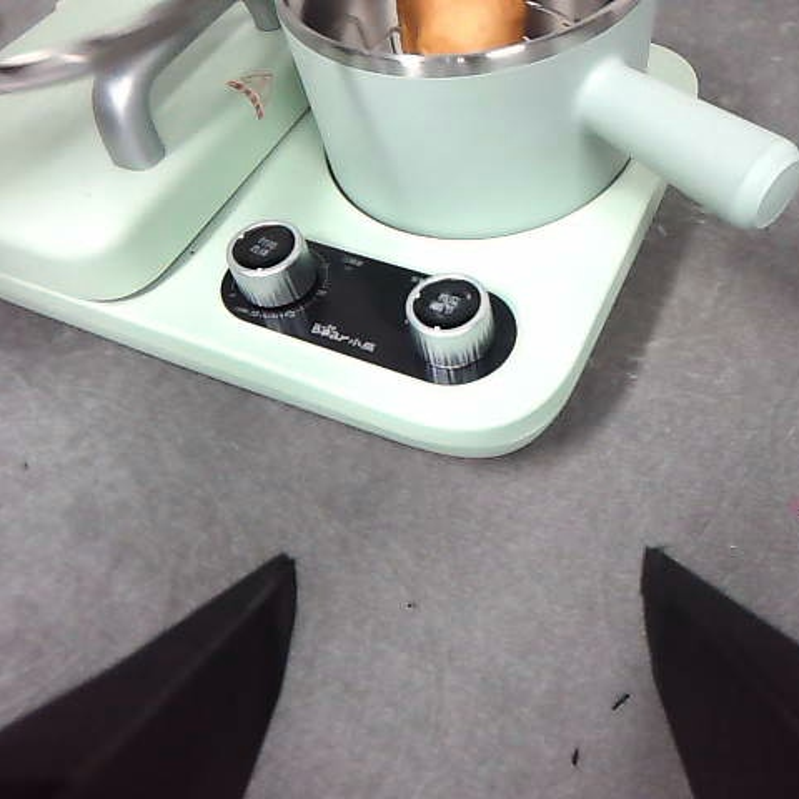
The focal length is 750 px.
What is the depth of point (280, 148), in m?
0.38
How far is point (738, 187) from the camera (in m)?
0.25
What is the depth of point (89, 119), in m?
0.35
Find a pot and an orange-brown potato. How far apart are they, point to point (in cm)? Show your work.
Pot: at (475, 145), depth ≈ 29.1 cm
Orange-brown potato: at (438, 25), depth ≈ 30.3 cm
Gap across the image ≈ 5.4 cm
Depth gap = 30.3 - 29.1 = 1.2 cm
Straight-line distance = √(gap across the image² + depth gap²) = √(5.4² + 1.2²) = 5.5 cm
